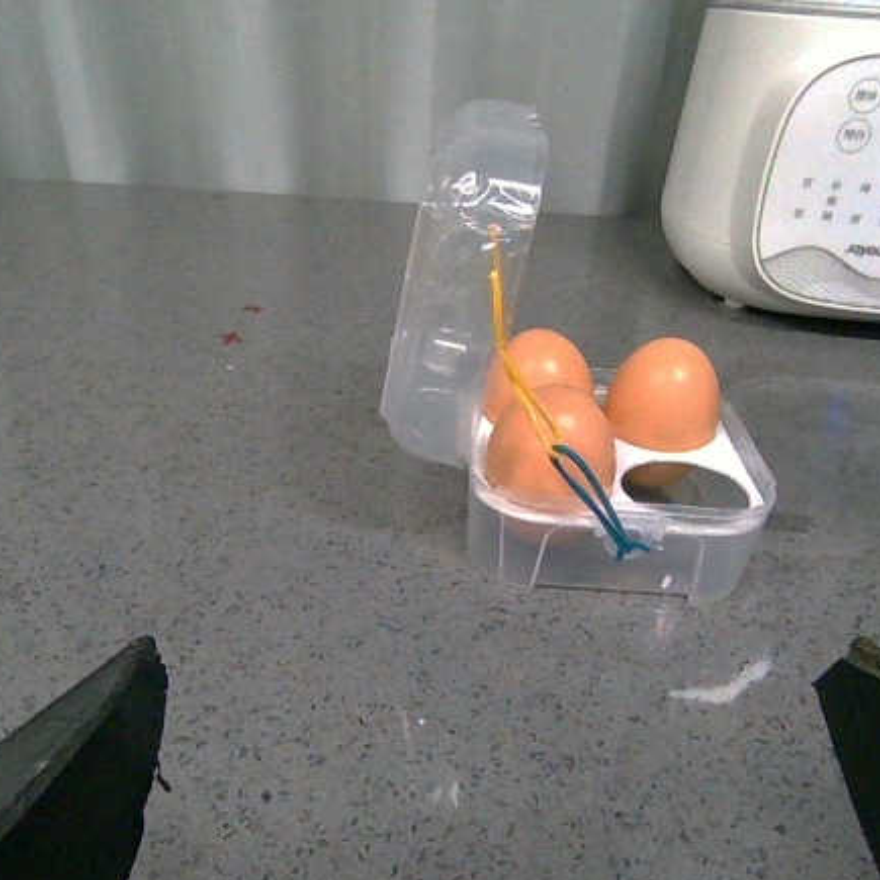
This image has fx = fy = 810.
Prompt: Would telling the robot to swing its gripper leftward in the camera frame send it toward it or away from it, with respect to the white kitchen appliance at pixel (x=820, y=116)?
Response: away from it

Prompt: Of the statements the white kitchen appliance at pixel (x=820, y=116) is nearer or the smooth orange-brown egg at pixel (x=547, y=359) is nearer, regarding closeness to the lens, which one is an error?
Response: the white kitchen appliance is nearer

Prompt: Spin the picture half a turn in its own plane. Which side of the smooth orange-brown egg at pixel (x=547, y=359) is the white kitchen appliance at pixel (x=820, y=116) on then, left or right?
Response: left

